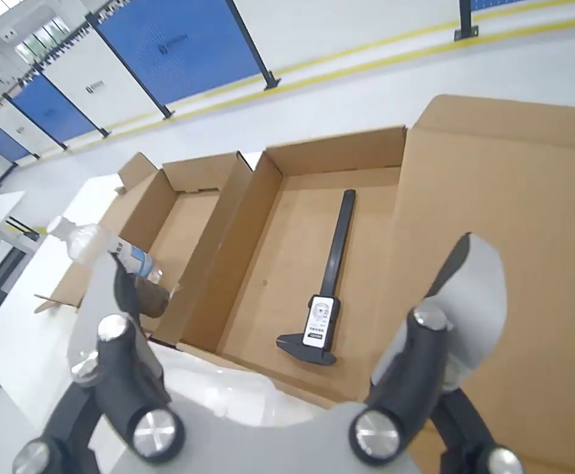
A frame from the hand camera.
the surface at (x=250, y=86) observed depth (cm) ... 268.7
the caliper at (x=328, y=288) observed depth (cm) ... 35.2
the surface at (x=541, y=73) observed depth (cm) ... 139.1
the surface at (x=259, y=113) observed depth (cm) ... 237.2
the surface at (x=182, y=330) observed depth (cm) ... 34.0
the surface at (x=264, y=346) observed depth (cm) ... 35.5
